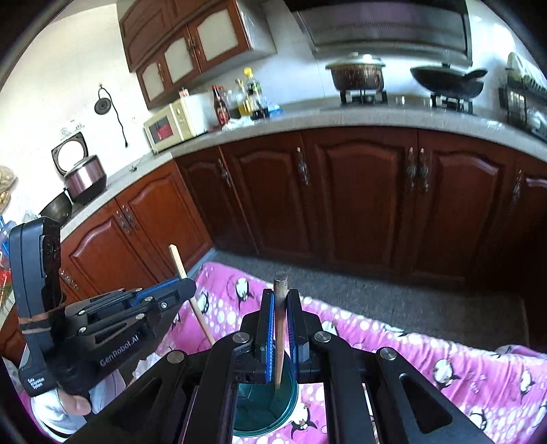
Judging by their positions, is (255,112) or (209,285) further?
(255,112)

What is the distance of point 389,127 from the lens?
0.51 m

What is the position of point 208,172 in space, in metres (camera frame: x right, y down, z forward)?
(-0.346, -0.364, 1.005)

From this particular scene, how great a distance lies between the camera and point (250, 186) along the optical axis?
0.95 meters

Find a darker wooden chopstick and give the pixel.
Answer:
(280, 328)

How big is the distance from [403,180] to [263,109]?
2.332ft

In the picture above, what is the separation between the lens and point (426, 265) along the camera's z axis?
0.74 metres

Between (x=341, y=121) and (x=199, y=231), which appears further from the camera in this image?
(x=199, y=231)

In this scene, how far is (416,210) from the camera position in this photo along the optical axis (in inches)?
24.83

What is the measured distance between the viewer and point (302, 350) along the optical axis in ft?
0.23

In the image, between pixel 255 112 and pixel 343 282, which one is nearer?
pixel 255 112

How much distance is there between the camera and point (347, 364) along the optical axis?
0.06 meters

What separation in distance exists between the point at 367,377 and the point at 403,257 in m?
0.89

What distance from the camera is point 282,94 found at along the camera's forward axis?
1071mm

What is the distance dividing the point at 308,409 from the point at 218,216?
112.8 centimetres

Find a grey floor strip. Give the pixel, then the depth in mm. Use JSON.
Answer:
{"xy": [393, 294], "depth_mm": 882}

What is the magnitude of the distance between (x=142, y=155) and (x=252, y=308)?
158.6 centimetres

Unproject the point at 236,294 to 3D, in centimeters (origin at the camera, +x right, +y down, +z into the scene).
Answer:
(-7.6, 10.1, 40.2)

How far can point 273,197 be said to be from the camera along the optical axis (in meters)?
0.93
